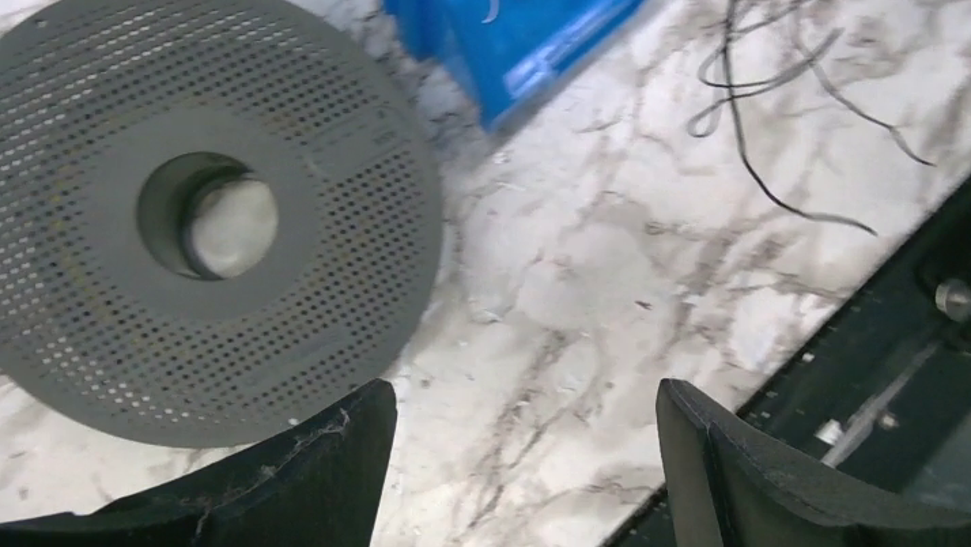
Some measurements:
Teleop here — fingers closer to the blue bin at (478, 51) or the black perforated spool? Use a full sentence.
Answer: The fingertips lie closer to one of the blue bin and the black perforated spool: the blue bin.
